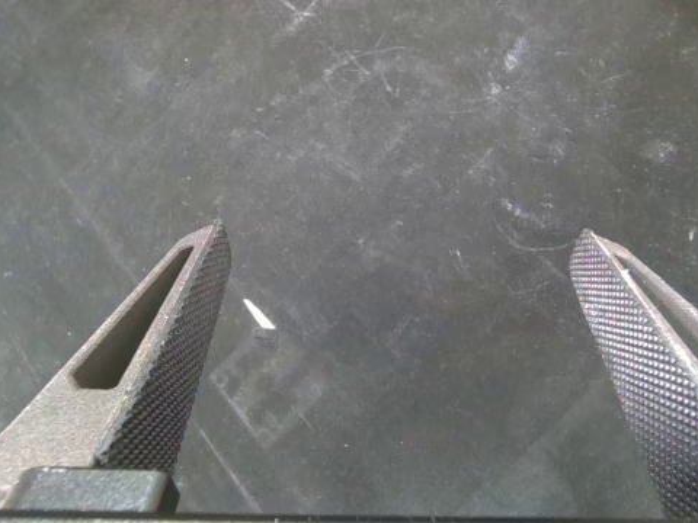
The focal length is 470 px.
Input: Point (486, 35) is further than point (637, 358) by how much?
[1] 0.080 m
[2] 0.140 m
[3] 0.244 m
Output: 2
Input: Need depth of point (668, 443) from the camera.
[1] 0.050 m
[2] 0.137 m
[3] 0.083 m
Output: 3
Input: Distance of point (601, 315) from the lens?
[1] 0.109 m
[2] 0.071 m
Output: 1
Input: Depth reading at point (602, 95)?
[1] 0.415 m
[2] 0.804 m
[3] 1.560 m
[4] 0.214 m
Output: 4
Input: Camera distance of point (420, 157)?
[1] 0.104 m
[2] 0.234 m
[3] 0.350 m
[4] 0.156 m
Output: 2
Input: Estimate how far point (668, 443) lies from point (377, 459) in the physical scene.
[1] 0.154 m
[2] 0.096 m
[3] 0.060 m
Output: 1
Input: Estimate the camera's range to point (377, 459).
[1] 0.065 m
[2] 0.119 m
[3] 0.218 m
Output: 3
